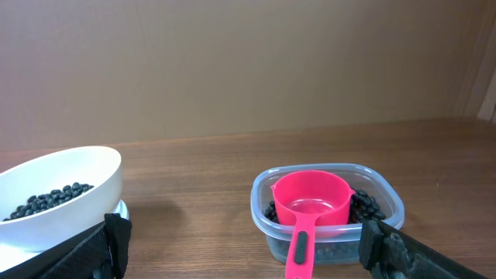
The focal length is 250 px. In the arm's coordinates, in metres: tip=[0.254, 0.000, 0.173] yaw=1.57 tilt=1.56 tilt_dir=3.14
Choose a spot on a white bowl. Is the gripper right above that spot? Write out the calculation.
White bowl: at (53, 193)
Where the gripper would land: below the picture
Offset right in the picture ~ -0.296 m
Offset up in the picture ~ 0.225 m
Picture right, in the arm's axes = (cos(yaw), sin(yaw)) = (cos(1.57), sin(1.57)) = (0.001, 1.000)
Picture up, in the arm's axes = (-sin(yaw), cos(yaw)) = (-1.000, 0.001)
Move = offset right * picture right + offset up * picture up = -0.296 * (0.001, 1.000) + 0.225 * (-1.000, 0.001) = (-0.225, -0.296) m
New position = tip + move = (0.254, 0.000) + (-0.225, -0.296) = (0.029, -0.296) m
Distance to move = sqrt((-0.225)**2 + (-0.296)**2) = 0.372 m
Lined up (within 0.02 m)? 0.372 >= 0.02, so no
